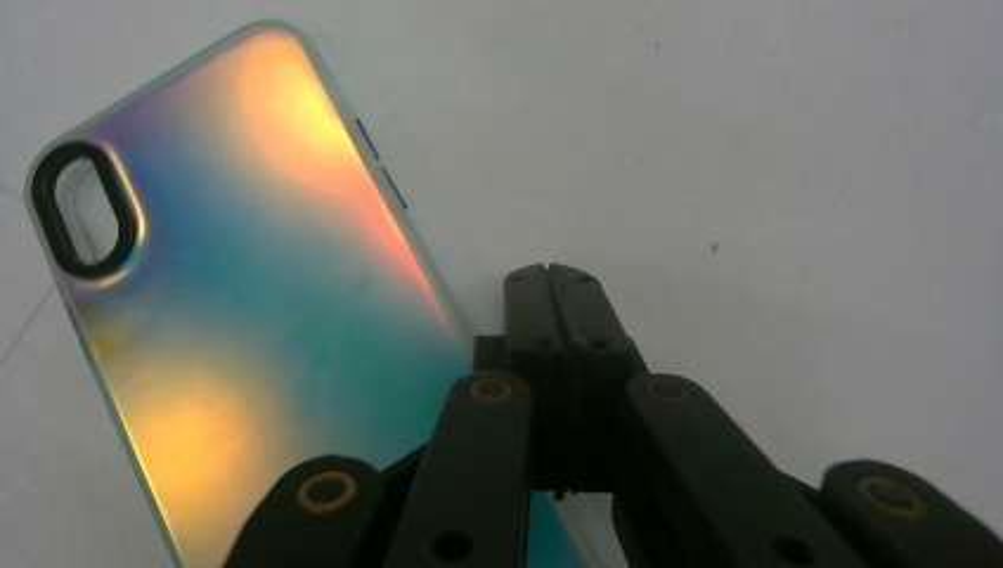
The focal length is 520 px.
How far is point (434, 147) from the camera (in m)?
0.121
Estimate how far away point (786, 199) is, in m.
0.114
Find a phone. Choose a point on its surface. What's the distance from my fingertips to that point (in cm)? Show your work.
Where the fingertips would meet: at (541, 313), depth ≈ 11.2 cm
Phone: at (273, 334), depth ≈ 11.8 cm
Ahead = object depth - fingertip depth = 11.8 - 11.2 = 0.6 cm
Right of the fingertips ≈ -6.1 cm
Down from the fingertips ≈ 0.5 cm
Straight-line distance = sqrt(ahead^2 + right^2 + down^2) = sqrt(0.6^2 + (-6.1)^2 + 0.5^2) = 6.1 cm
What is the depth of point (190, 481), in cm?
11.6
